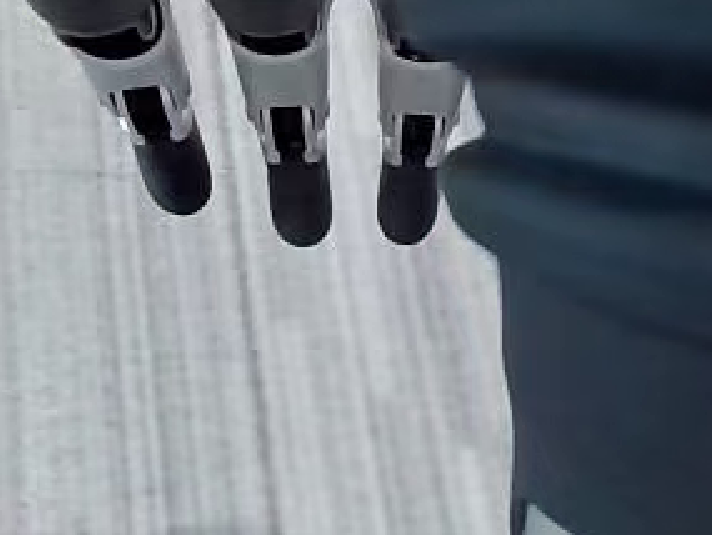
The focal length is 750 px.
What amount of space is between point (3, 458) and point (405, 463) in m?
0.285

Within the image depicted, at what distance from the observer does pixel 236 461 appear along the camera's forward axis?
0.564m

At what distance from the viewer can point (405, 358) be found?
617 millimetres

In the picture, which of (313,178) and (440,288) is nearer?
(313,178)

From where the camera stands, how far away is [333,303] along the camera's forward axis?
0.627 m

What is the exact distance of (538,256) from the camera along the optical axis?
61 mm

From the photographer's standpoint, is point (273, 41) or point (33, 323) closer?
point (273, 41)

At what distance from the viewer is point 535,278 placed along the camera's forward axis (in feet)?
0.207

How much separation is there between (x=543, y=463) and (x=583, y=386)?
0.012 m

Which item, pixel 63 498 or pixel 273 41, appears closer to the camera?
pixel 273 41

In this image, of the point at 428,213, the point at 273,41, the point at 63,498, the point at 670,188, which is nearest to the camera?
the point at 670,188

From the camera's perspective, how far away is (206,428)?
0.571 metres

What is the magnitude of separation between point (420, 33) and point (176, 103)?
9.5cm

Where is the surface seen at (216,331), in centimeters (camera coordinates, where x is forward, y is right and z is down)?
(60.3, -10.8, 5.1)

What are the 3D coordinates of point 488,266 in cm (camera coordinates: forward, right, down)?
(66.7, 11.8, 0.0)

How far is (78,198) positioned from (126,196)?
0.035 meters

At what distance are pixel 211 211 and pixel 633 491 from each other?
23.65 inches

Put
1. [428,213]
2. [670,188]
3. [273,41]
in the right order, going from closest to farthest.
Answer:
1. [670,188]
2. [273,41]
3. [428,213]

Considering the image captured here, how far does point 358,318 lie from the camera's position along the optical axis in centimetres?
62.5

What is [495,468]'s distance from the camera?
591 mm

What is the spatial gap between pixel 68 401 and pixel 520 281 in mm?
555

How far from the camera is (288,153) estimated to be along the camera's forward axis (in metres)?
0.166

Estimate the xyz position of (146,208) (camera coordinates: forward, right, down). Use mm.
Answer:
(636, -166, -45)
